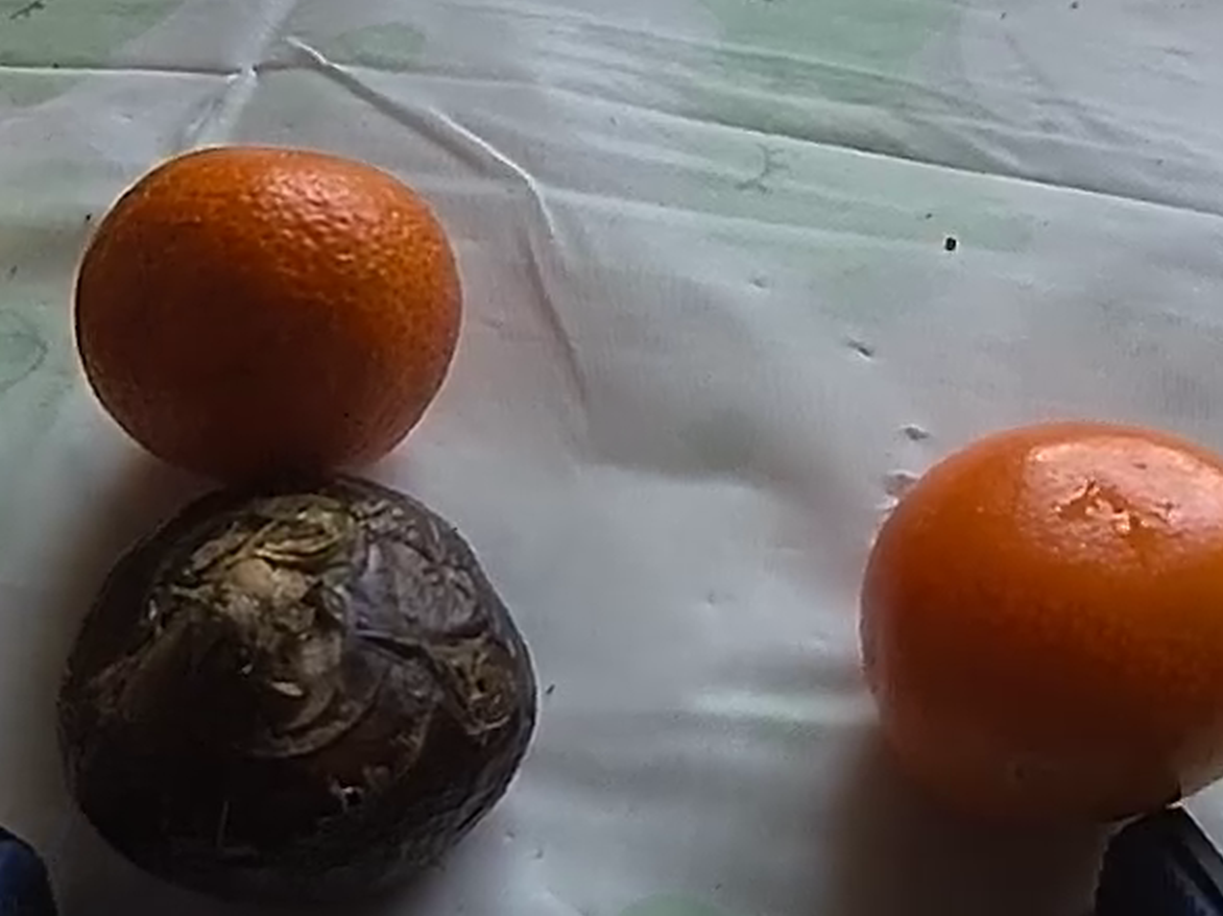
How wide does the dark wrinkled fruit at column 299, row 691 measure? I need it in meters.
0.042m
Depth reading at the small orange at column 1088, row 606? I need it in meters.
0.095m
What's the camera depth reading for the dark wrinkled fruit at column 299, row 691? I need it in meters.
0.100m
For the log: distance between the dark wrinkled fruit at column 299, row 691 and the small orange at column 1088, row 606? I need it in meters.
0.063m
